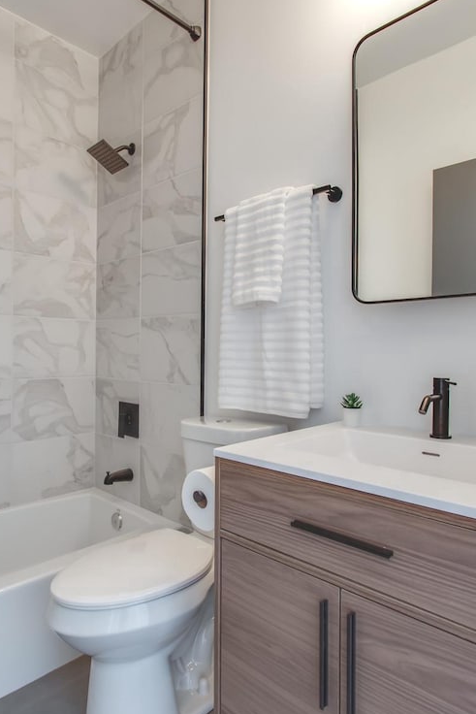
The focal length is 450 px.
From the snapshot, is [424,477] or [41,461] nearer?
[424,477]

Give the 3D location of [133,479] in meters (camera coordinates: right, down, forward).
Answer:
(-0.49, 0.57, 2.12)

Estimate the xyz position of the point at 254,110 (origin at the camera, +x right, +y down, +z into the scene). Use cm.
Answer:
(6, -89, 162)

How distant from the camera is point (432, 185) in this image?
117 centimetres

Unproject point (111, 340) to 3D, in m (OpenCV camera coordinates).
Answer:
(-0.64, -0.09, 2.29)

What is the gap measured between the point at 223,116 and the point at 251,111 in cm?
15

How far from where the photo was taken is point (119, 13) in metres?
2.06

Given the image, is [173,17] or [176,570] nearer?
[176,570]

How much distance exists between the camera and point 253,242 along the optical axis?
147 cm

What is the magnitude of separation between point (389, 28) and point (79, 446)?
7.01ft

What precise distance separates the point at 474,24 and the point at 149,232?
55.1 inches

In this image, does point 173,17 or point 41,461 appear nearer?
point 173,17

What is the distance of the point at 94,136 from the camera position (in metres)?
2.38

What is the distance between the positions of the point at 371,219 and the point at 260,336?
1.59 ft

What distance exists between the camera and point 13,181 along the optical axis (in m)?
2.07

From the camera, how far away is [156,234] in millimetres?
2037

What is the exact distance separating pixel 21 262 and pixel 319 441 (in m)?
1.68

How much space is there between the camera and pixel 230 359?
1552 mm

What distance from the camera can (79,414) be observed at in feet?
7.66

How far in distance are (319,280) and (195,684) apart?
1331 mm

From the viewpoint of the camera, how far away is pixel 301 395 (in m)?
1.35

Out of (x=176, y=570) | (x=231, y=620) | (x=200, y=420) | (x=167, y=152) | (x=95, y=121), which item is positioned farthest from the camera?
(x=95, y=121)

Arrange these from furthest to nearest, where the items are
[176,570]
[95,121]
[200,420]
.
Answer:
[95,121]
[200,420]
[176,570]
